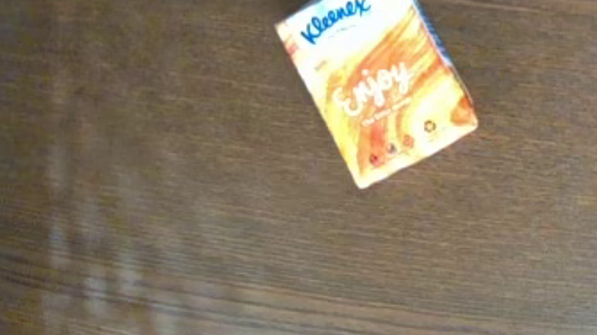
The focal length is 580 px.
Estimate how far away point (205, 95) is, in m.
0.269
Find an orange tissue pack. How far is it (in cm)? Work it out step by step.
Location: (376, 72)
Endpoints: (318, 106), (440, 39)
Span in the image = √((440 − 318)² + (106 − 39)²) = 139 px
Real span ≈ 5.4 cm
Distance = focal length × real span ÷ span in the image = 580 × 5.4 ÷ 139 = 22.5 cm
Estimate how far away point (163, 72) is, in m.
0.271
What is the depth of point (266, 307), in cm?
27.7
